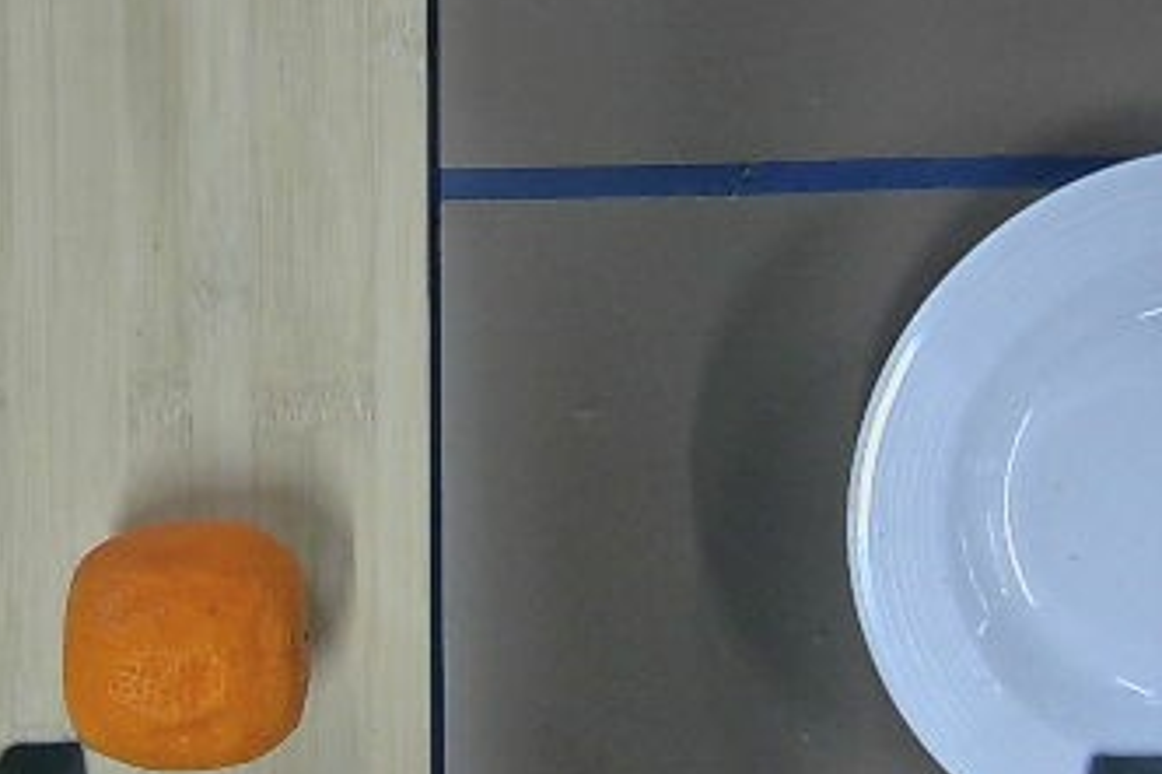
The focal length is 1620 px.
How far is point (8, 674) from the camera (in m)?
0.508
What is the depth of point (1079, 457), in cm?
49.9
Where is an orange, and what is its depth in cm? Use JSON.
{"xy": [190, 621], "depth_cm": 44.4}
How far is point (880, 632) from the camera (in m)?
0.479
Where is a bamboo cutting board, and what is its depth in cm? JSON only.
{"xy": [33, 183], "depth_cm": 48.6}
